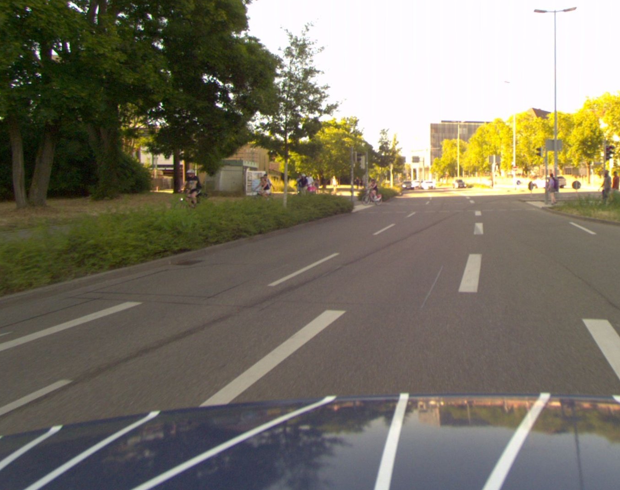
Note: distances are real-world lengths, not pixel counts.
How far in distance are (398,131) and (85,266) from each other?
128ft

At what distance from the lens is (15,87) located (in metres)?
13.4

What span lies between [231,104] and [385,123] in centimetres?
1436

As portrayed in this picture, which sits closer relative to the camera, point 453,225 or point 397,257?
point 397,257

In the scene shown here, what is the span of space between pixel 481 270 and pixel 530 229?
6.06 meters

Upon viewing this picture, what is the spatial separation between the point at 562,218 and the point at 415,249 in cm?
865

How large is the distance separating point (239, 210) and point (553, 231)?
31.7 ft

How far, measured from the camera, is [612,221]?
11666 millimetres

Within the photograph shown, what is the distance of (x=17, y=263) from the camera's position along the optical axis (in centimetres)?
736

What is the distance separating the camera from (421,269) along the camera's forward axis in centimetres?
787

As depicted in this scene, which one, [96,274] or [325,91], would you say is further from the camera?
[325,91]

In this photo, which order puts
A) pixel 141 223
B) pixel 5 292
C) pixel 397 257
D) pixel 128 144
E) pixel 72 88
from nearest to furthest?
pixel 5 292 < pixel 397 257 < pixel 141 223 < pixel 72 88 < pixel 128 144

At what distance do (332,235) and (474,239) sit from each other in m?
4.41

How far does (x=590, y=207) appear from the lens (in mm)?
15346

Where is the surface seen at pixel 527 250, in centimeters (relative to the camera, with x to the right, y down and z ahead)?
(510, 19, 900)

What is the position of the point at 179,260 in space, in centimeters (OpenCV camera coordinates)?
(-257, 27, 974)

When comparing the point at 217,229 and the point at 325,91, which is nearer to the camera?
the point at 217,229

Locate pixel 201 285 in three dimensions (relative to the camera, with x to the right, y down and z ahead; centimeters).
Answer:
(-172, 65, 790)

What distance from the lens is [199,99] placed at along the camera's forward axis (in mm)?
20191

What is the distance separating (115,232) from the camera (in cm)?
939

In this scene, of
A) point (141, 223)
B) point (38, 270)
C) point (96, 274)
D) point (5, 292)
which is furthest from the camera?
point (141, 223)

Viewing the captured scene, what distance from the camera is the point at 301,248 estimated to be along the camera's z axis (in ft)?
36.5

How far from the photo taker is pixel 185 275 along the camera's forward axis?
880 centimetres
